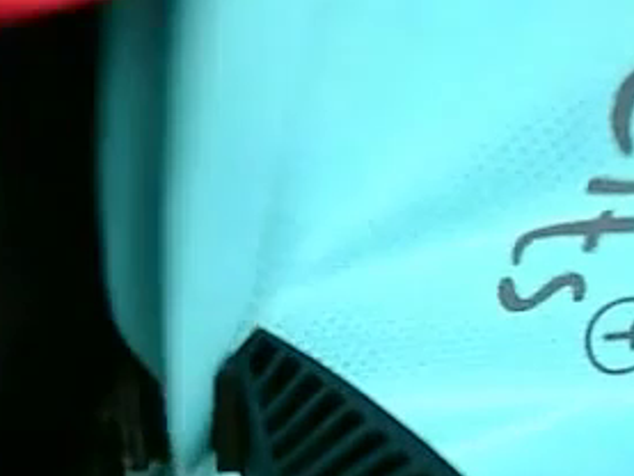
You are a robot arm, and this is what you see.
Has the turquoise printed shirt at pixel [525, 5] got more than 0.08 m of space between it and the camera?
Yep.
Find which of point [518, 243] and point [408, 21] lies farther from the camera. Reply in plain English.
Point [518, 243], it's more distant.
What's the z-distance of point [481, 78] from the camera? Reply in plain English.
Roughly 0.132 m from the viewpoint.
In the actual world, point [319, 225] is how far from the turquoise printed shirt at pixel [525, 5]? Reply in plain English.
It comes to 0.037 m.
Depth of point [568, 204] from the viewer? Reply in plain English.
Approximately 0.148 m.
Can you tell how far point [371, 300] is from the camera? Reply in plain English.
That's 0.145 m.
